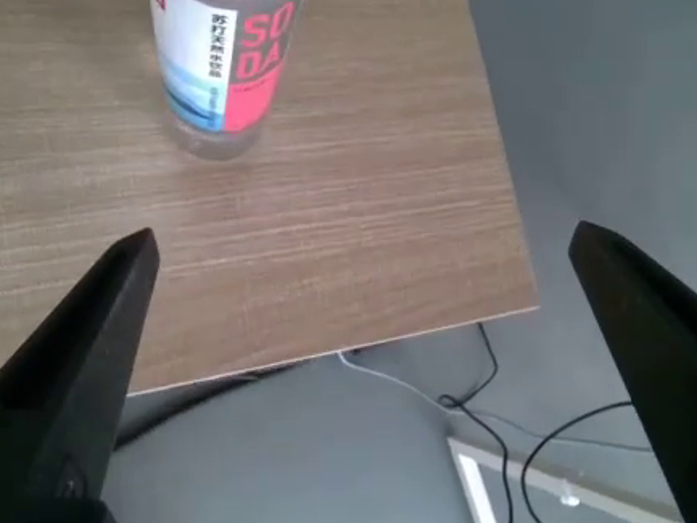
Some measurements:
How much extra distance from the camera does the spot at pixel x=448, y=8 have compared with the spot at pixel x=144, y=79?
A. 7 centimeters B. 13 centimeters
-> A.
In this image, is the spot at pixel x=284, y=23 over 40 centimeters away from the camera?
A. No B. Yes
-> A.
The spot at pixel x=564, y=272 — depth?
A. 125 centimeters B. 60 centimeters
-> A.
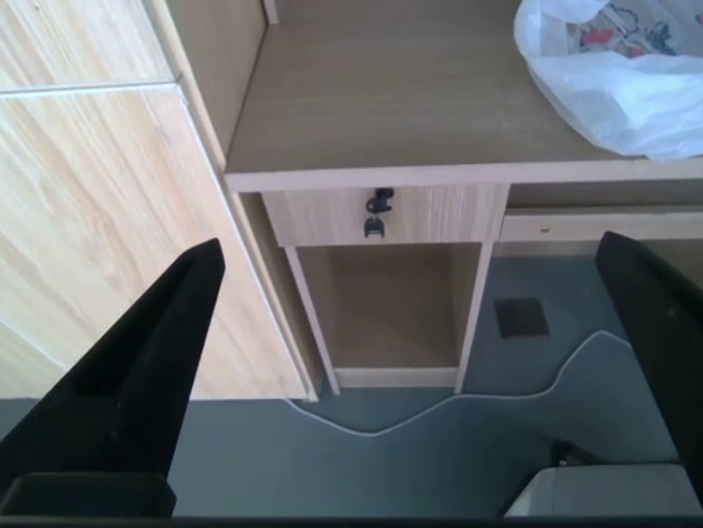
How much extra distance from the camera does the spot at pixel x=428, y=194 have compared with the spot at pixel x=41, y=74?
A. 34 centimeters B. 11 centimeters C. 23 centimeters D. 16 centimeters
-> B.
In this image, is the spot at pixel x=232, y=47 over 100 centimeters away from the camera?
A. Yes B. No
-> B.
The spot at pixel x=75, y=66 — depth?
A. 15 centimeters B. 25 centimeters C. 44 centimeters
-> C.
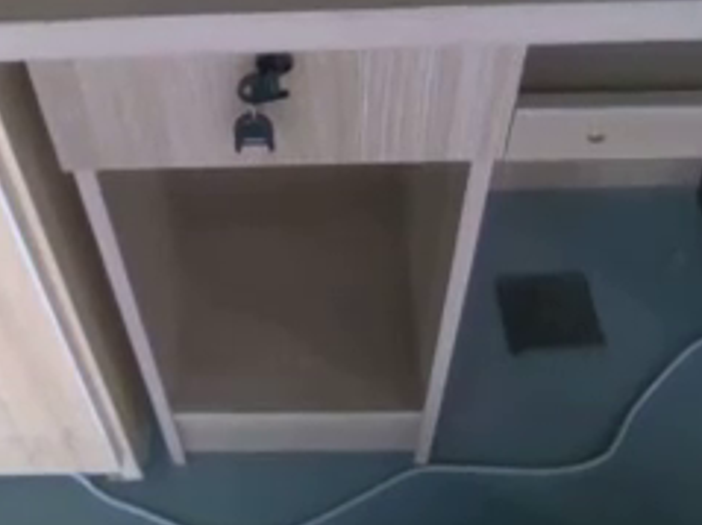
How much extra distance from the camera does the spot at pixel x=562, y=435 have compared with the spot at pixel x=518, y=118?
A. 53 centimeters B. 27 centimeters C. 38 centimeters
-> A.
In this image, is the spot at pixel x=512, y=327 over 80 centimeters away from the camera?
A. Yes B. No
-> A.
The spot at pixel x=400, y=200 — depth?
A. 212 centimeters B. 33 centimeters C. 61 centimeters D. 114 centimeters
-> D.
